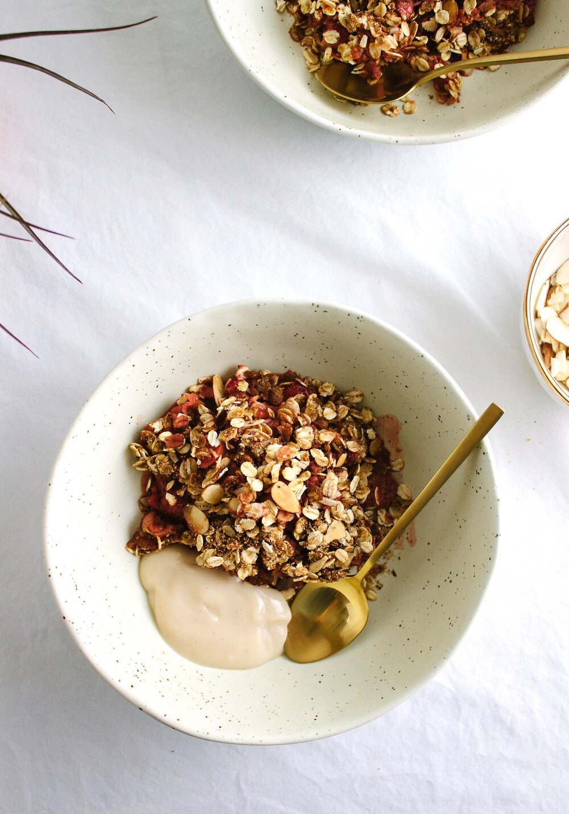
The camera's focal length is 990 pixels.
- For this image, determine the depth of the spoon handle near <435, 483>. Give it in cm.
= 43.7
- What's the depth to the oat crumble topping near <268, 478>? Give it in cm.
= 43.5
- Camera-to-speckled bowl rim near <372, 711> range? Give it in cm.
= 41.9
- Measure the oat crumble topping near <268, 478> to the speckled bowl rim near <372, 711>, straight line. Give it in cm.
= 10.9
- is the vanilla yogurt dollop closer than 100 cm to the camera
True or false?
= True
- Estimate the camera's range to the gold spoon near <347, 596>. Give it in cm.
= 45.3
